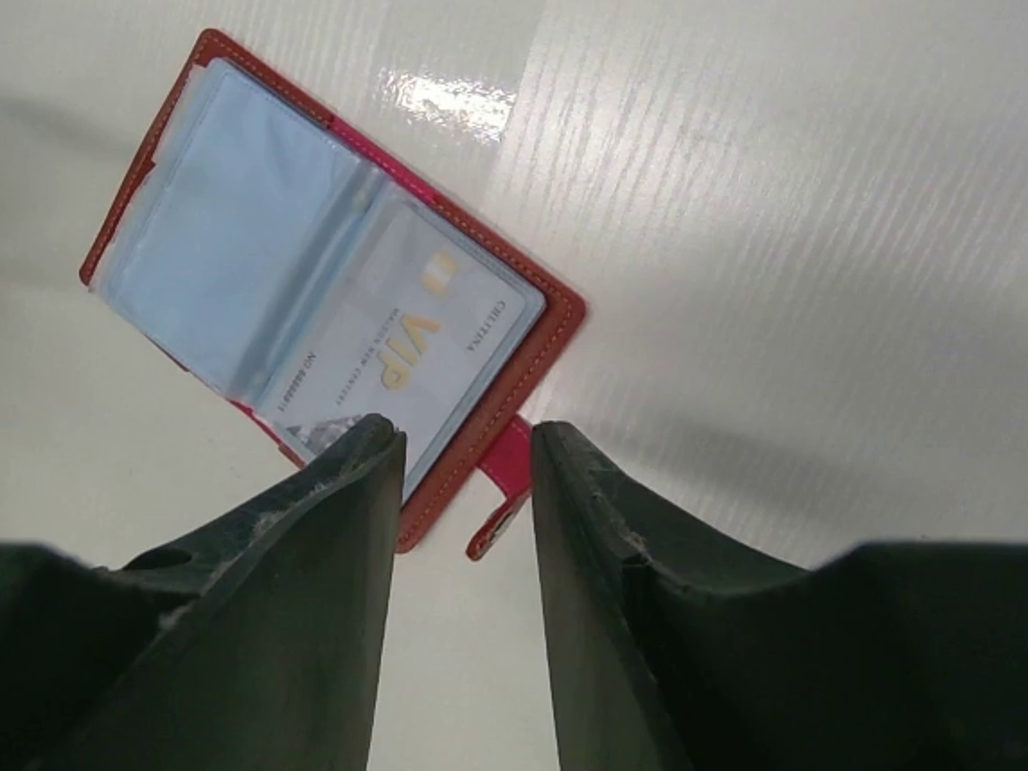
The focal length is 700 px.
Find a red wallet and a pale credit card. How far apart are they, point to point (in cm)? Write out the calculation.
Red wallet: at (487, 428), depth: about 21.7 cm
Pale credit card: at (423, 319), depth: about 21.5 cm
Offset in the image plane: about 3.9 cm
Depth offset = 21.7 - 21.5 = 0.2 cm
Distance = sqrt(offset in the image plane^2 + depth offset^2) = sqrt(3.9^2 + 0.2^2) = 3.9 cm
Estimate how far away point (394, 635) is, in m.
0.244
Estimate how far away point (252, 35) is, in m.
0.227
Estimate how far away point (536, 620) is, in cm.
22.8
